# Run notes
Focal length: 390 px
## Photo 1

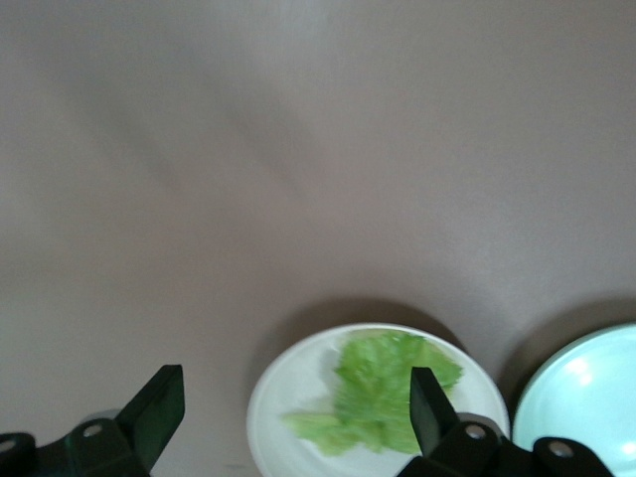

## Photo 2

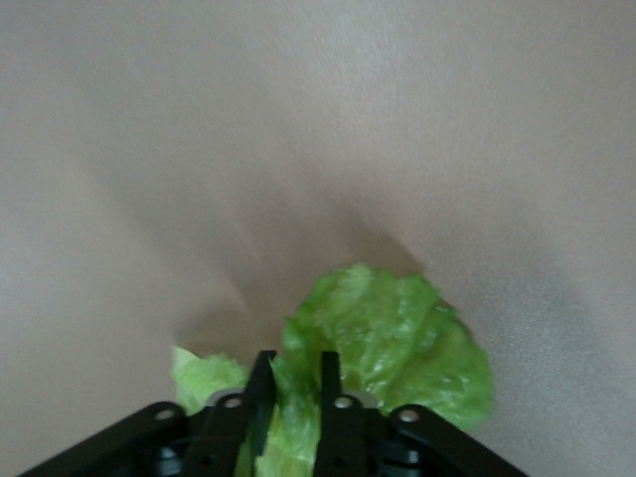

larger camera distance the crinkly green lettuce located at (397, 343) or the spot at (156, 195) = The spot at (156, 195)
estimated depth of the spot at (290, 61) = 16.1 centimetres
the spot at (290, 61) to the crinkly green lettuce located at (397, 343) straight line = 12.5 centimetres
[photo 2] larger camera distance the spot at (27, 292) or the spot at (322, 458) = The spot at (27, 292)
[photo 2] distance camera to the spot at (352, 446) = 9.1 centimetres
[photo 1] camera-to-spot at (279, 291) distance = 33.9 centimetres
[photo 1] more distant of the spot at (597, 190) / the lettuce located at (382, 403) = The lettuce located at (382, 403)
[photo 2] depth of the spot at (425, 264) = 17.1 centimetres
